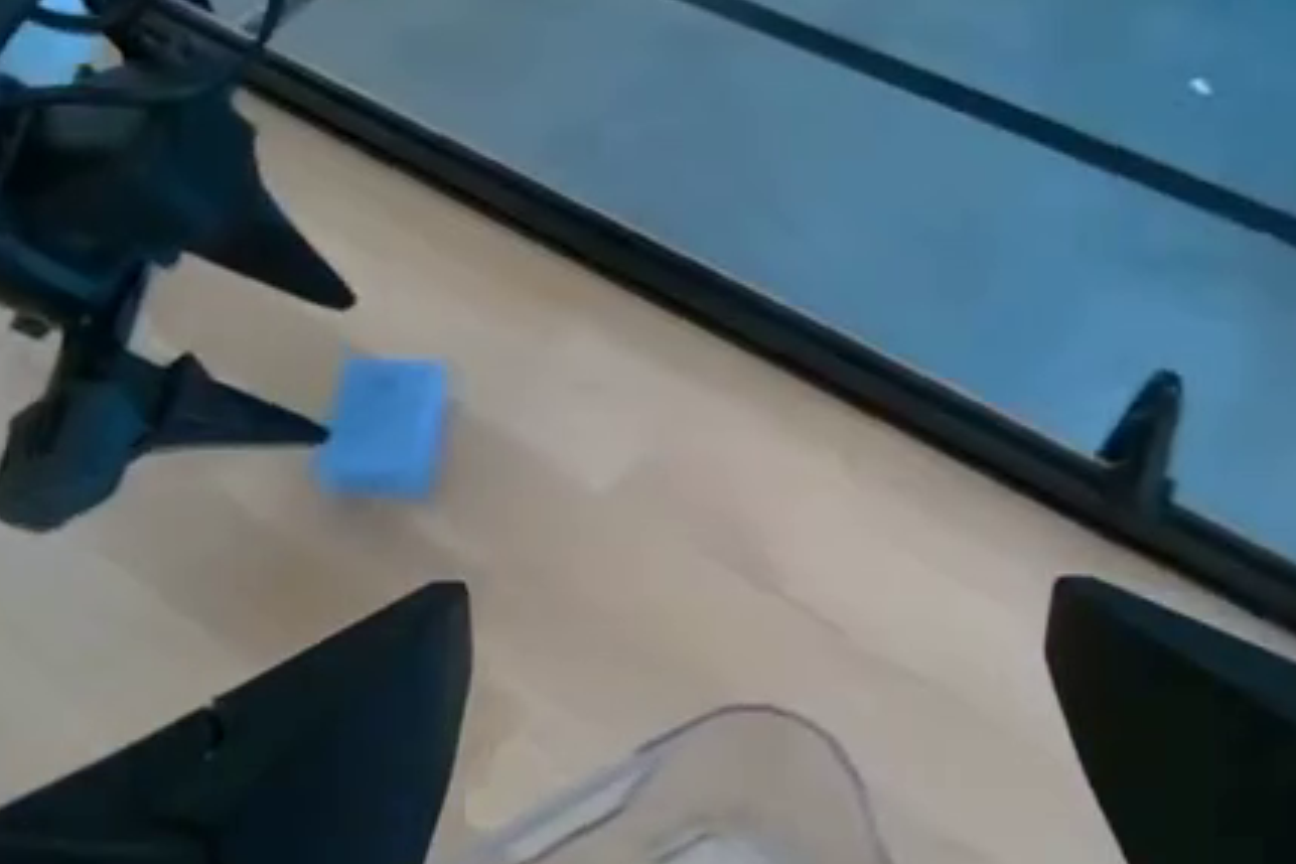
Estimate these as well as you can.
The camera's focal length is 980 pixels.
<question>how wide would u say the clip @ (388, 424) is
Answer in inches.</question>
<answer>1.9 in.</answer>
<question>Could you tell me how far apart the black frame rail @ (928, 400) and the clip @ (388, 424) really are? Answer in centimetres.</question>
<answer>23.6 cm.</answer>
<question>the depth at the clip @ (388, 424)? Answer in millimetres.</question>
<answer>417 mm.</answer>
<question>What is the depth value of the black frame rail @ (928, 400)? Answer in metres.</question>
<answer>0.439 m.</answer>
